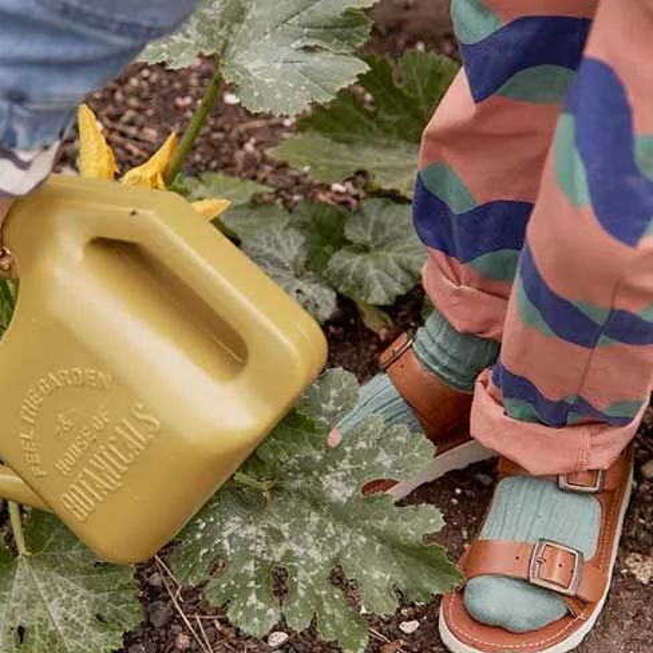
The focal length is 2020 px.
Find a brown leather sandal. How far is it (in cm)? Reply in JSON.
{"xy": [543, 574], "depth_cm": 125.8}
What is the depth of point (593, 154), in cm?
103.1
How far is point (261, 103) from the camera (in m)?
1.33
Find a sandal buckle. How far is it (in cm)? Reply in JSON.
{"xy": [542, 560], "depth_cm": 126.3}
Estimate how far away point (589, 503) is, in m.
1.28
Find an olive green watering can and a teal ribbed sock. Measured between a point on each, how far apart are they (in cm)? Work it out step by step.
Olive green watering can: at (119, 363), depth ≈ 105.3 cm
Teal ribbed sock: at (434, 357), depth ≈ 132.8 cm
Difference across the image ≈ 18.9 cm
Depth difference = 132.8 − 105.3 = 27.5 cm
Straight-line distance = √(difference across the image² + depth difference²) = √(18.9² + 27.5²) = 33.4 cm
